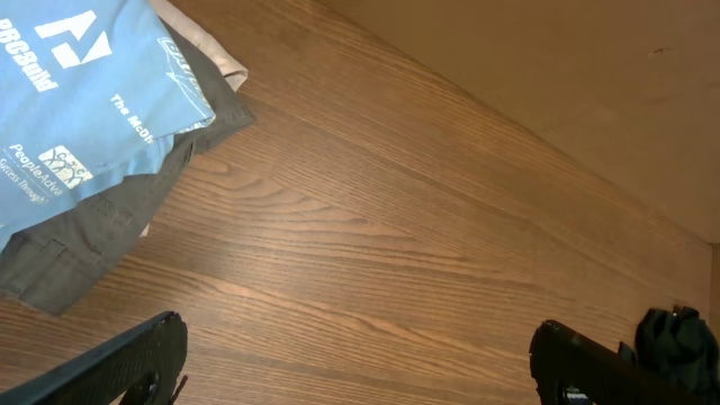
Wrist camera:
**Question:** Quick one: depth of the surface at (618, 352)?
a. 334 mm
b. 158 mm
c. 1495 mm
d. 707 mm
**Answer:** d. 707 mm

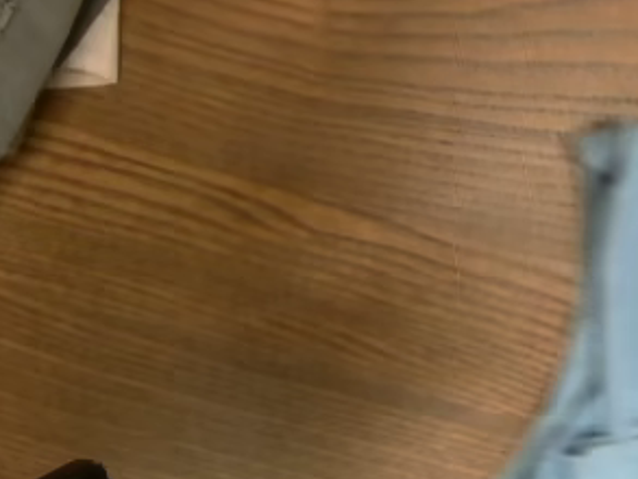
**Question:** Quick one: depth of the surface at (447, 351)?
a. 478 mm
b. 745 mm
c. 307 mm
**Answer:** c. 307 mm

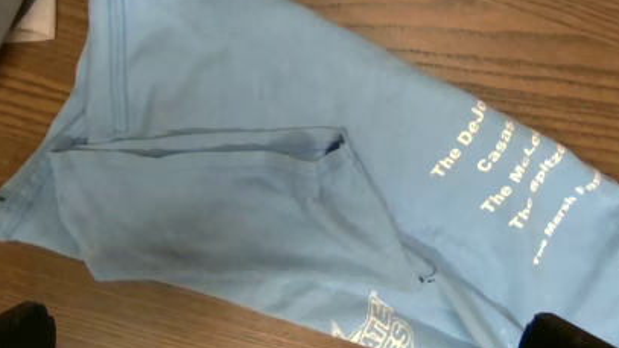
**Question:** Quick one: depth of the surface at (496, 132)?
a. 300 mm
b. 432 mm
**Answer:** a. 300 mm

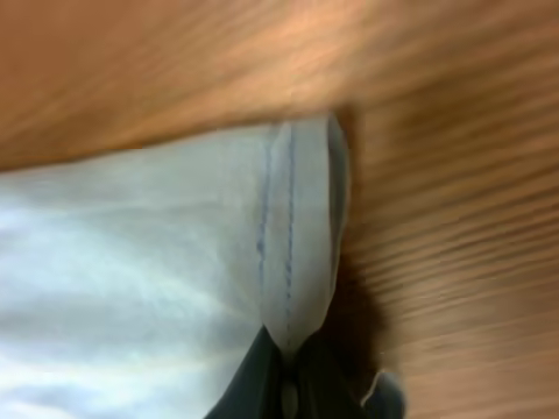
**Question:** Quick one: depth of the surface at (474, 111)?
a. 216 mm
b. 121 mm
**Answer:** b. 121 mm

